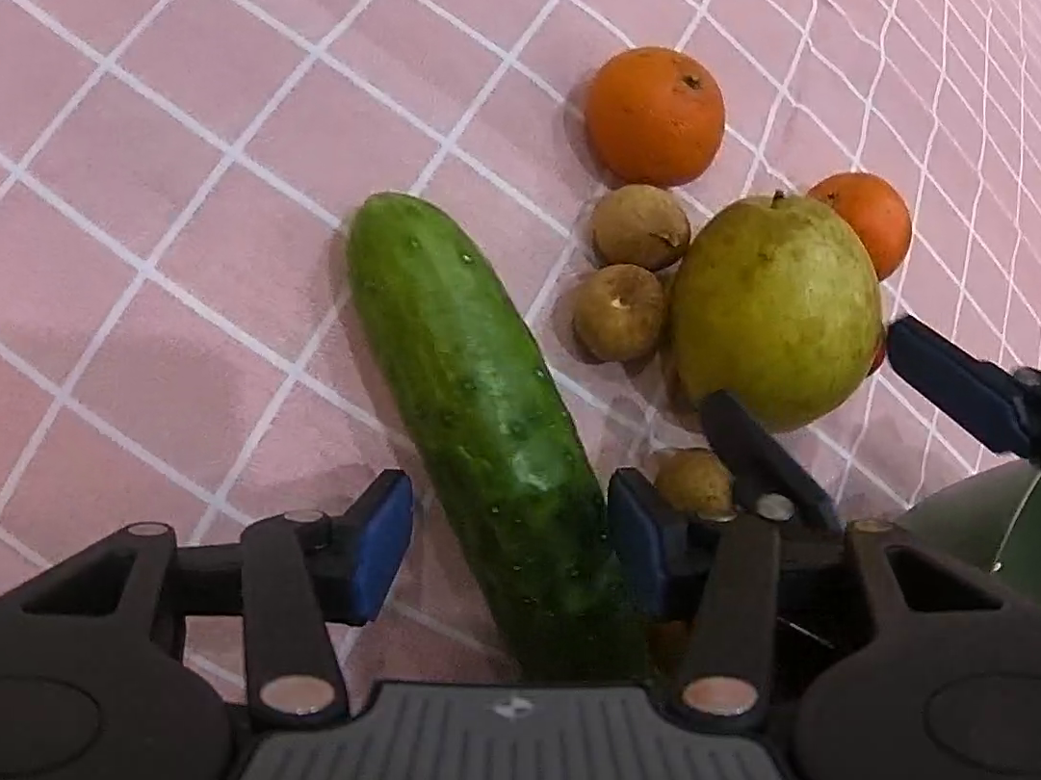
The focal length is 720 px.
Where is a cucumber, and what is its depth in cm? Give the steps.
Location: (478, 401)
Edge pixels: (427, 472), (566, 410)
Span in the image = sqrt((566 - 427)^2 + (472 - 410)^2) = 152 px
Real span ≈ 3.7 cm
Distance from the camera = focal length * real span / span in the image = 720 * 3.7 / 152 = 17.5 cm
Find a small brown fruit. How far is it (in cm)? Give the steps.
Location: (616, 318)
Edge pixels: (619, 265), (619, 361)
Span in the image = 361 - 265 = 96 px
Real span ≈ 2.8 cm
Distance from the camera = focal length * real span / span in the image = 720 * 2.8 / 96 = 21.0 cm
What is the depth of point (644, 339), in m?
0.206
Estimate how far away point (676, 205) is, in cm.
21.6
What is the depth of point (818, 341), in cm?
17.8
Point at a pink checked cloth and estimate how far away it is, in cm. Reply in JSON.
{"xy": [44, 304], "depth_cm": 15.9}
